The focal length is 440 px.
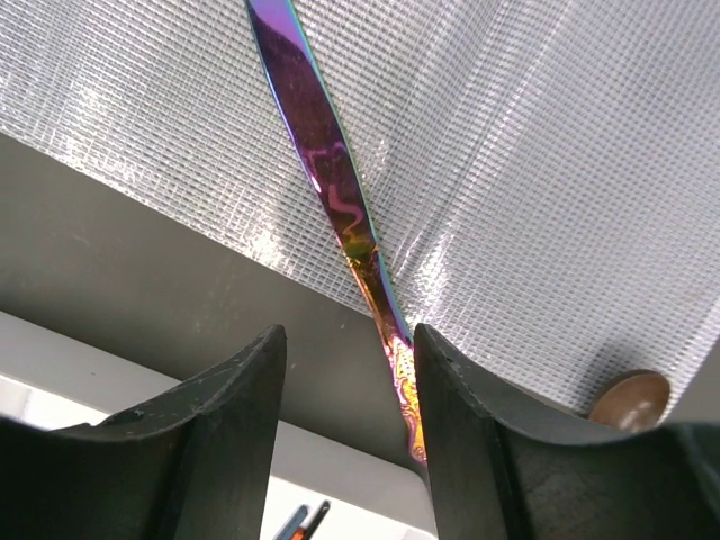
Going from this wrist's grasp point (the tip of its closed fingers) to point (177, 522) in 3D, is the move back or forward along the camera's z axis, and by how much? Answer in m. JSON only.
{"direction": "back", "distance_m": 0.086}

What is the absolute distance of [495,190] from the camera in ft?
0.580

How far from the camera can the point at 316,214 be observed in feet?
0.581

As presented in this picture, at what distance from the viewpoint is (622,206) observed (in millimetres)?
182

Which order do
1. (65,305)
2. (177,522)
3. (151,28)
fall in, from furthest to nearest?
(65,305) > (151,28) > (177,522)

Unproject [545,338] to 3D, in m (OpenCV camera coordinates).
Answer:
(0.081, 0.028, 0.193)

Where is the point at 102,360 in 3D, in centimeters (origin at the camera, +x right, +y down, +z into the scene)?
(-10.4, 3.5, 17.8)

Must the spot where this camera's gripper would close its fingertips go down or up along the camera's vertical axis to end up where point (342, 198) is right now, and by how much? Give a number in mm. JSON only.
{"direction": "up", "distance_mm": 50}

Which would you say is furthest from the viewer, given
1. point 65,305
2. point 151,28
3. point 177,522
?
point 65,305

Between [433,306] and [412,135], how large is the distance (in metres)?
0.070

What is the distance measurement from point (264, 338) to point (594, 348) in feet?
0.491

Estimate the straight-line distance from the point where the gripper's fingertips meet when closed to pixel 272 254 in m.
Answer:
0.051

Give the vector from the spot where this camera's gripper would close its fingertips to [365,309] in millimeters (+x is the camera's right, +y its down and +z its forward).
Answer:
(6, -5, 37)

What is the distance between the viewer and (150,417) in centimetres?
7.3

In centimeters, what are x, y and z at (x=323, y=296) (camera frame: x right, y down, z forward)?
(-1.5, 0.9, 18.4)

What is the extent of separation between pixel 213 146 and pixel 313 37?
2.17 inches

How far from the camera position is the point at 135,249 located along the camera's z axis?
0.575 ft

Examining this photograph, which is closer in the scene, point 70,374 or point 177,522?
point 177,522

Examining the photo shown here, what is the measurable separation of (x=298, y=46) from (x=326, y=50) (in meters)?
0.010

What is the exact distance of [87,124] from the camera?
164mm

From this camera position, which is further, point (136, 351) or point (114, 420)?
point (136, 351)

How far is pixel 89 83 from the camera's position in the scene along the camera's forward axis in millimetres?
161

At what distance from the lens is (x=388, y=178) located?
0.174 metres

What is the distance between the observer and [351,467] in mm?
187

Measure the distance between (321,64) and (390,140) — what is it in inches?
1.49

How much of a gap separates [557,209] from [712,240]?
7.1cm

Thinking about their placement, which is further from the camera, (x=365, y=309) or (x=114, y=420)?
(x=365, y=309)
